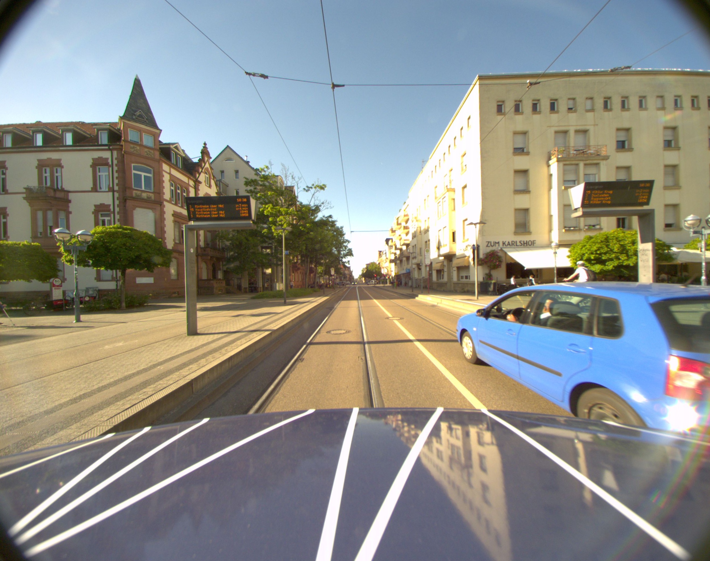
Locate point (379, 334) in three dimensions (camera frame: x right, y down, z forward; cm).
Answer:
(71, 159, 774)

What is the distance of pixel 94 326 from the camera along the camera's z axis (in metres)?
10.2

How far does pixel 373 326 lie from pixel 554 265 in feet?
55.3

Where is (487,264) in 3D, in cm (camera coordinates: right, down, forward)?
(1077, -152, 2054)

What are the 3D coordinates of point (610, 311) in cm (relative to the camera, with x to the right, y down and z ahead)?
(221, 25, 217)

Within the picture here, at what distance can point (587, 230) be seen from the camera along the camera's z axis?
20190 millimetres

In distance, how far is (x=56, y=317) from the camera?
13.7m

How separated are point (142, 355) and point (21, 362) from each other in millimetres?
2712

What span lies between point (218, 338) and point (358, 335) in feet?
12.6

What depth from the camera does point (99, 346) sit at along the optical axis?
651 centimetres

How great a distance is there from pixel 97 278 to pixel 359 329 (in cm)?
2640

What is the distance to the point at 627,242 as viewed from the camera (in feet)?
45.9

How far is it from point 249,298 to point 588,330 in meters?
24.8

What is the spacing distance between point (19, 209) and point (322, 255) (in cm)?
2886

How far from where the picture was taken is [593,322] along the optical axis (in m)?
2.23

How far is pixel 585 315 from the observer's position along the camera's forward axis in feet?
7.75

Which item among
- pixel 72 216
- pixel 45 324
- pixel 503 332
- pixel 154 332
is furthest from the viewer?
pixel 72 216

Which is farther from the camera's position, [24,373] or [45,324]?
[45,324]

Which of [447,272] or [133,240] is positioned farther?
[447,272]

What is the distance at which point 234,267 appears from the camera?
105 feet

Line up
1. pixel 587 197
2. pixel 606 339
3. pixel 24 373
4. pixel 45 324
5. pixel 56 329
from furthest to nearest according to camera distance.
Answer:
pixel 45 324
pixel 56 329
pixel 587 197
pixel 24 373
pixel 606 339

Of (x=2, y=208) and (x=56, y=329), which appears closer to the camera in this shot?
(x=56, y=329)

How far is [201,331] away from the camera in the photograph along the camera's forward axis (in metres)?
7.78
